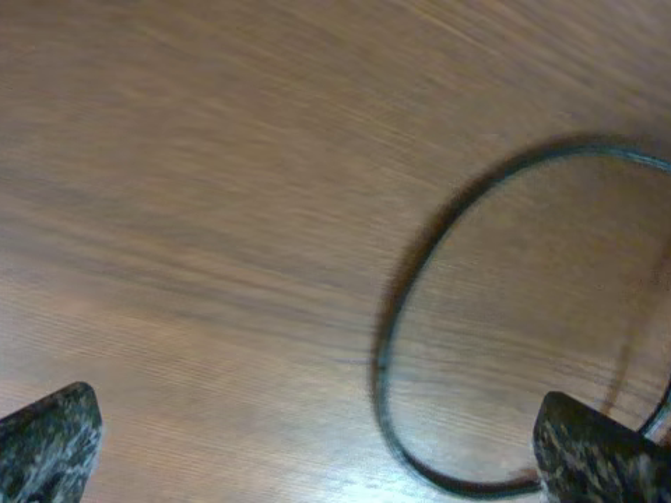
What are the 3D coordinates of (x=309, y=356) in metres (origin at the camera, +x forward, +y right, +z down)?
(0.225, -0.013, 0.052)

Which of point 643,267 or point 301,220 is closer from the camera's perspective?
point 301,220

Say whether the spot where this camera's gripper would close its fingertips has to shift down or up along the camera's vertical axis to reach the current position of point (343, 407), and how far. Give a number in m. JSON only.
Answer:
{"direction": "down", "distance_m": 0.046}

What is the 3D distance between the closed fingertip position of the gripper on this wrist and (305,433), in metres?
0.147

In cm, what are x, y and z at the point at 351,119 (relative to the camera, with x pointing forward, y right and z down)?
(21.3, 0.8, -6.2)

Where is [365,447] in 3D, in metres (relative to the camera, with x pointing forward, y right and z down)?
(0.238, 0.016, 0.103)

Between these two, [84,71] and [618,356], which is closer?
[84,71]

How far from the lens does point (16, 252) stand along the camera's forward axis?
19.0cm

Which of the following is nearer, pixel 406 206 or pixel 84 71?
pixel 84 71

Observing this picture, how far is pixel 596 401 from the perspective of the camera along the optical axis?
0.265 m

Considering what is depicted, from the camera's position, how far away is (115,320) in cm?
20.3

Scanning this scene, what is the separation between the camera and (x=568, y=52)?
23.3 centimetres

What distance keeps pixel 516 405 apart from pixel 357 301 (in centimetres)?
11.3

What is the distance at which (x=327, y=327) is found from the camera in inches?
8.84

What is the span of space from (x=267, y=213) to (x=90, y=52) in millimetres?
100

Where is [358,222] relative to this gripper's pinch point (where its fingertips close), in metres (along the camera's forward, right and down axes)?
(0.126, 0.014, -0.048)

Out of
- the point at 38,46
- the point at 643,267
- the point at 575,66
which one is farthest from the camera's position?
the point at 643,267

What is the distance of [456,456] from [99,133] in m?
0.241

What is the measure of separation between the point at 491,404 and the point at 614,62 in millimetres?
194

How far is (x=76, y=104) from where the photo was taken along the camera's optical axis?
18.8 cm

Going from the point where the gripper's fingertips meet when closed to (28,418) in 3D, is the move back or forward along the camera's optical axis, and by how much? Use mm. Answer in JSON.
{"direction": "back", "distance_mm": 22}

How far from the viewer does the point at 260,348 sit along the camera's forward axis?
0.219 meters

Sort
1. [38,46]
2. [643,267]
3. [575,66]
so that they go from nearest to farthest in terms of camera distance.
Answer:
[38,46] < [575,66] < [643,267]

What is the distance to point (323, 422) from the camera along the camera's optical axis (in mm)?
231

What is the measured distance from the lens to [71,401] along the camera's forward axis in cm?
8.3

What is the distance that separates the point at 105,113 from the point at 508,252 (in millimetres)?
204

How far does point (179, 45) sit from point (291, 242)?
9.9cm
